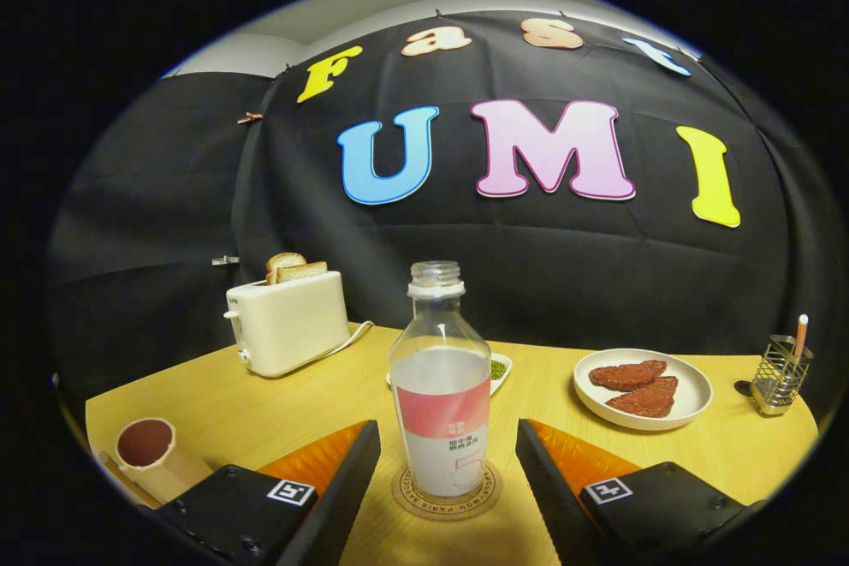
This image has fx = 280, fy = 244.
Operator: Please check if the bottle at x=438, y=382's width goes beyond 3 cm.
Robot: Yes.
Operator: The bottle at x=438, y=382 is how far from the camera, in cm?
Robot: It's about 12 cm away.
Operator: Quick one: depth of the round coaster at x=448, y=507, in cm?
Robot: 14 cm.
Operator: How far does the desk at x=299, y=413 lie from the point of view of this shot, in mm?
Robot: The camera is 306 mm from the desk at x=299, y=413.
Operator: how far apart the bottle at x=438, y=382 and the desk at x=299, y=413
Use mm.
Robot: Approximately 290 mm.
